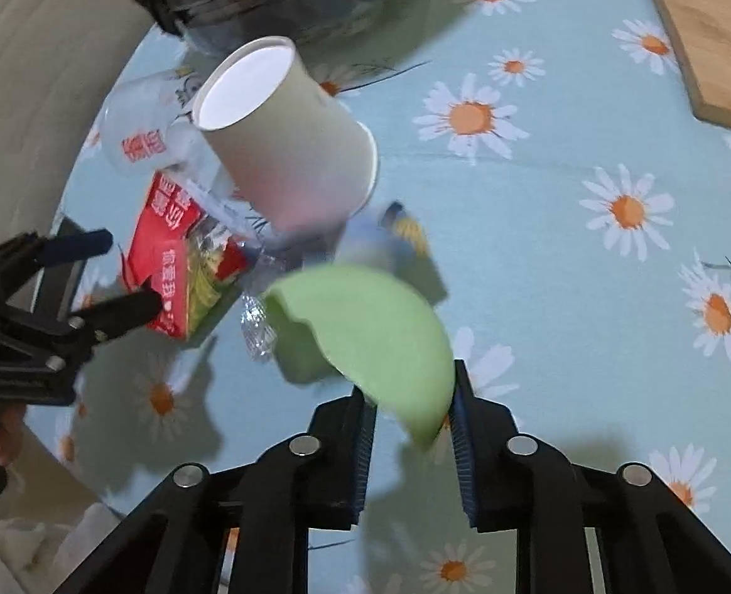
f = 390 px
The surface at (666,191) — depth (m)? Digits only.
Answer:
0.156
The surface at (652,39) — depth (m)? Digits only.
Answer:
0.172
The surface at (503,309) — depth (m)? Digits only.
Answer:
0.174
The surface at (497,37) — depth (m)? Digits only.
Answer:
0.208
The surface at (440,350) — depth (m)? Digits only.
Answer:
0.108
